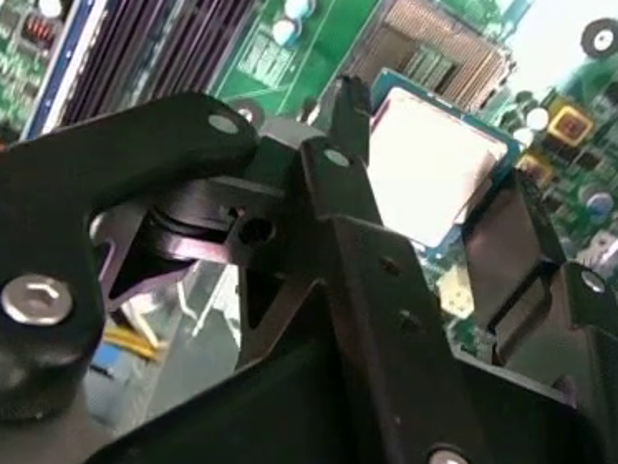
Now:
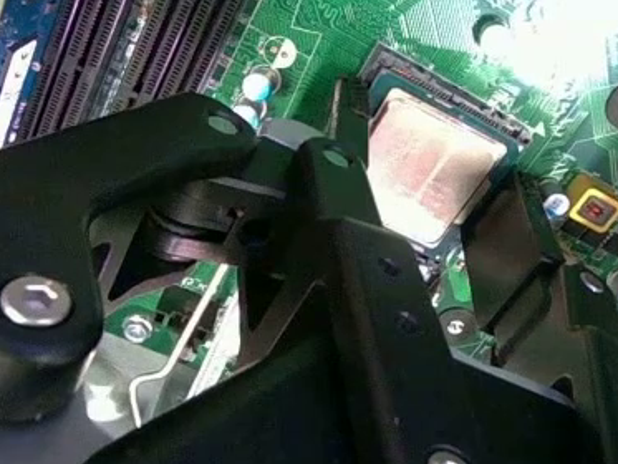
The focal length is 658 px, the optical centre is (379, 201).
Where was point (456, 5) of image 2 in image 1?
out of view
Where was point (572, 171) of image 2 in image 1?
[552, 95]
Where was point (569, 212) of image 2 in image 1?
[548, 127]
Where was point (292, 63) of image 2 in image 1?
out of view
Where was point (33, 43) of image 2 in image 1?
out of view
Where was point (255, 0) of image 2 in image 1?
out of view
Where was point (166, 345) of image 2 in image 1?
hidden
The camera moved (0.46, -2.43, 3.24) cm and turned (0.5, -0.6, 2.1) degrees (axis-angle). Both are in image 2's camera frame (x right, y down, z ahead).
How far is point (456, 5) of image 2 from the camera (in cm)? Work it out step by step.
Same point in image 1: out of view, so can't triangulate
Estimated depth ≈ 14.0 cm
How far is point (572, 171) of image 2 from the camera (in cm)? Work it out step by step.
Same point in image 1: (552, 95)
Lens distortion: small
Corrected for the turn = (552, 95) rotated by (-0.5, 0.6, -2.1) degrees = (555, 94)
Shift in y = 94 − 171 = -77 px
Pixels from centre = 94 − 201 = -107 px
Depth = (focal length × move down − pixels from centre × move ahead) / shift = (658 × (-2.43) − (-107) × 3.24) / (-77) = (-1598.94 − (-346.68)) / (-77) = -1252.26 / (-77) = 16.3 cm
